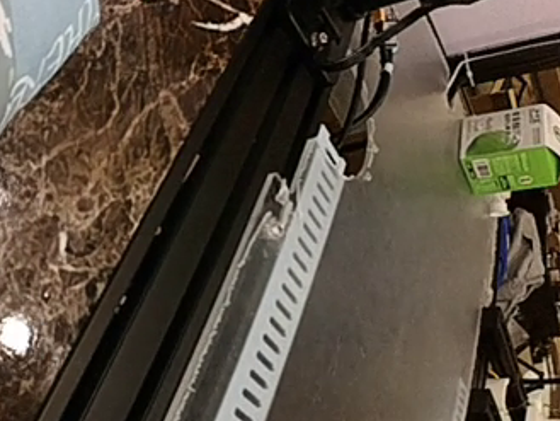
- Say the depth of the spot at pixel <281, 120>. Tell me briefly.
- 34.6 centimetres from the camera.
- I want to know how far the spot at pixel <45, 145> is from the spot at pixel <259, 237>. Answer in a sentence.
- They're about 13.5 centimetres apart.
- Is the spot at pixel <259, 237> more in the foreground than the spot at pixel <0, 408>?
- no
